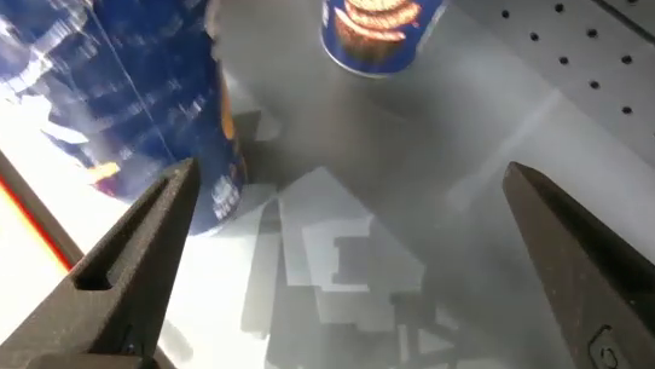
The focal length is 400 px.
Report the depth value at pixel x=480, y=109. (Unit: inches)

10.4 inches

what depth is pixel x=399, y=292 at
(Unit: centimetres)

21.6 centimetres

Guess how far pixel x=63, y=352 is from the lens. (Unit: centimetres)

6.3 centimetres

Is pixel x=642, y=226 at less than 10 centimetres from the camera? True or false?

false

